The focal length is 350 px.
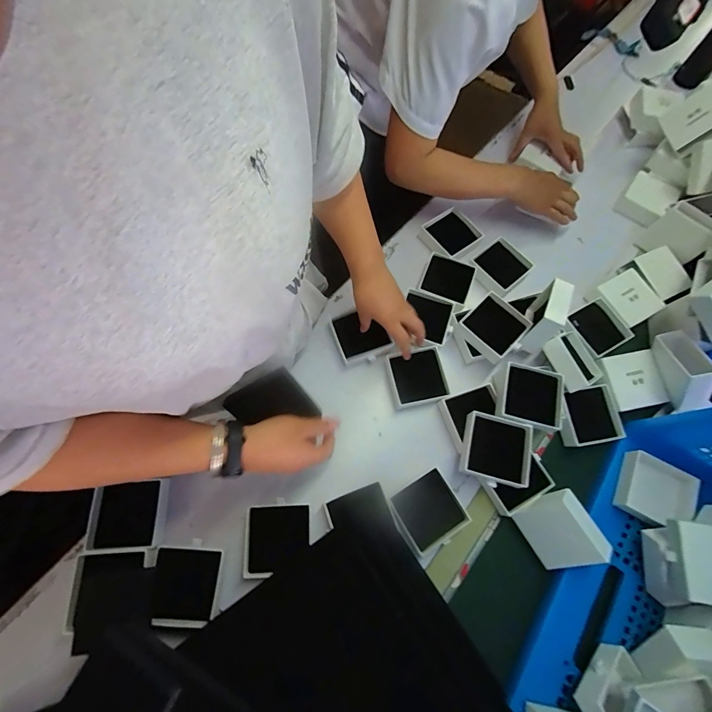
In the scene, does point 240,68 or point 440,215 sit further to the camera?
point 440,215

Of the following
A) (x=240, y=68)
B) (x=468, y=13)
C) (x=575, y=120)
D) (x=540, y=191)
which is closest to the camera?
(x=240, y=68)

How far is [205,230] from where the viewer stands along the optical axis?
0.741 feet

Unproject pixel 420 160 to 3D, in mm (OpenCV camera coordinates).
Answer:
(105, -317, 560)

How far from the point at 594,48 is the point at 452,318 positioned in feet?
3.217

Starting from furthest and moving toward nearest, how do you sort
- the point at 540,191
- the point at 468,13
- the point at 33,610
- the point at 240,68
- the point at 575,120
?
the point at 575,120, the point at 540,191, the point at 33,610, the point at 468,13, the point at 240,68

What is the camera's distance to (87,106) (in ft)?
0.527

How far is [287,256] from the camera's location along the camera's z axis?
267 mm

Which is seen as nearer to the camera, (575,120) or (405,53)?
(405,53)

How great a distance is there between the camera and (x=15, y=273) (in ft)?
0.558

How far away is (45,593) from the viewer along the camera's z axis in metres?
0.466

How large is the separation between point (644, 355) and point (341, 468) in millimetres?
564

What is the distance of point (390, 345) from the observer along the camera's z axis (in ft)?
1.885

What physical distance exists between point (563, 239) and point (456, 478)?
0.582m

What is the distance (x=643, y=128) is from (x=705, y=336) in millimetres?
543

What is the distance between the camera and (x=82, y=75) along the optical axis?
155 millimetres

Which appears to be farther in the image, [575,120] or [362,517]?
[575,120]

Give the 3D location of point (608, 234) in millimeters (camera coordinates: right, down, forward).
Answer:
(565, -271, 774)

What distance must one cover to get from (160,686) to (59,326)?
1.020ft

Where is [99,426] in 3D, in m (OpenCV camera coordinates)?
(-0.237, 0.065, 0.319)

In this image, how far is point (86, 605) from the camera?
17.10 inches

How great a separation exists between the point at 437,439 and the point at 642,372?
1.242 feet

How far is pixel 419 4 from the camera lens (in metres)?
0.436
